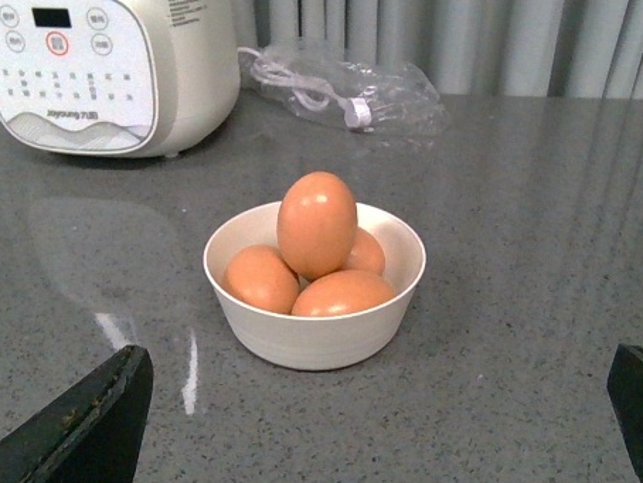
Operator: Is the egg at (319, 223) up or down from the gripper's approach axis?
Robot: Down
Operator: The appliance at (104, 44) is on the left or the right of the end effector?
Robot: Left
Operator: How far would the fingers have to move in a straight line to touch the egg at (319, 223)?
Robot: 7.3 inches
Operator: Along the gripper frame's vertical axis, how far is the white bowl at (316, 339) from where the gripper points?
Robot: Down: 4.2 inches
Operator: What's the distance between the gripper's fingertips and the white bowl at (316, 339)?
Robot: 6.7 inches
